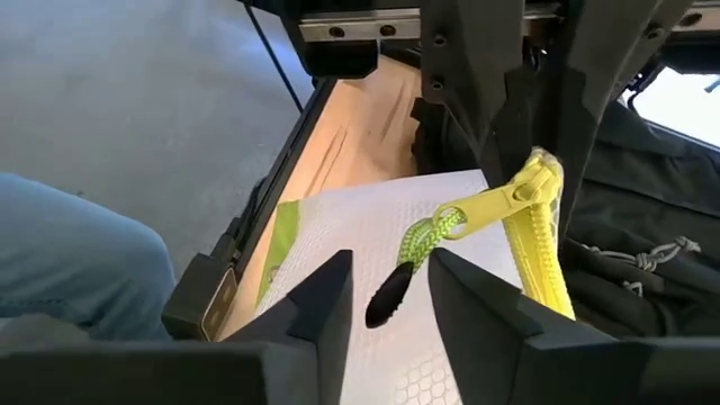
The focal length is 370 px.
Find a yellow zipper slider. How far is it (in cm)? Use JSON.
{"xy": [533, 186], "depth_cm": 9.4}
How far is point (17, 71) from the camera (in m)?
1.20
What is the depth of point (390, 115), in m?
0.45
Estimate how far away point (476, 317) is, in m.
0.07
